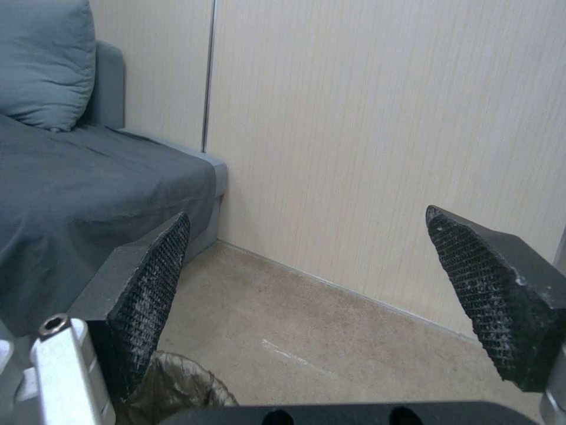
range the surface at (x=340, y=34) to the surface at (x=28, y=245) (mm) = 910
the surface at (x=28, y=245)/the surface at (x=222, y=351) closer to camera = surface at (x=28, y=245)
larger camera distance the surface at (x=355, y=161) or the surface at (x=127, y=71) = surface at (x=127, y=71)
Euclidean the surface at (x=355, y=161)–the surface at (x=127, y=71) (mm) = 1027
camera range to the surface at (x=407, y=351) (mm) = 896
